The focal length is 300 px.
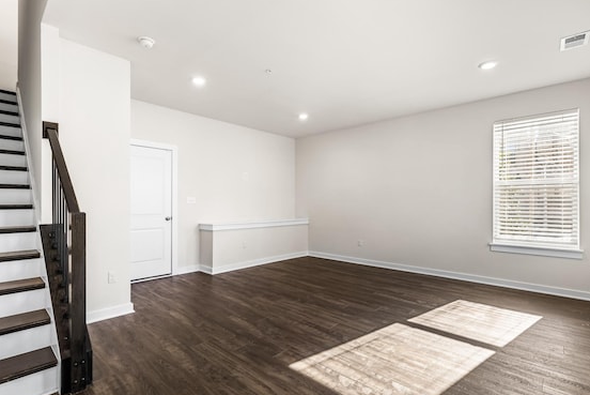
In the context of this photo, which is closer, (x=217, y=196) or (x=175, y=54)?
(x=175, y=54)

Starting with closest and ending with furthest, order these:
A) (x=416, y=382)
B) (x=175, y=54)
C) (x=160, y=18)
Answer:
(x=416, y=382), (x=160, y=18), (x=175, y=54)

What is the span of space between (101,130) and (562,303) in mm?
5461

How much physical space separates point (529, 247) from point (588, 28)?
102 inches

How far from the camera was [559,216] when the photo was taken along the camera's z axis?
3.89m

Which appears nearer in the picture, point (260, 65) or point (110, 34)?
point (110, 34)

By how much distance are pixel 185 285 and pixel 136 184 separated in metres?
1.63

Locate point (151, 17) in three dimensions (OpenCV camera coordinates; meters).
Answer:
(-1.18, -1.47, 2.47)

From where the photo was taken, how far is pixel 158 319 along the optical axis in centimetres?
297

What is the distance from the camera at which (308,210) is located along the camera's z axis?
6.73m

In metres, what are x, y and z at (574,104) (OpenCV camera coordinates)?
(3.44, -1.14, 3.80)

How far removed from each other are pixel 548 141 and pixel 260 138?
4633 mm

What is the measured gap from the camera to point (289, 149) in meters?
6.89

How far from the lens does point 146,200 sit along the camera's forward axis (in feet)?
14.6

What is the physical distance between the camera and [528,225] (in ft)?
13.5

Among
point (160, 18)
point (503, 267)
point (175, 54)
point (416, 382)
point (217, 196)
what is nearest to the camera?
point (416, 382)

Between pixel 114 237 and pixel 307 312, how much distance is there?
7.11 feet

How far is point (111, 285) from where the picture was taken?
3.04m

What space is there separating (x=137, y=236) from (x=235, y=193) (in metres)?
1.94

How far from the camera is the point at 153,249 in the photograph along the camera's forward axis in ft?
14.8

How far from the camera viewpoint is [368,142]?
5751 mm

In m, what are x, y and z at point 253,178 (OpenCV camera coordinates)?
(-0.84, -0.38, 6.09)

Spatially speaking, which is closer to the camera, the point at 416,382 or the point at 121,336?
the point at 416,382
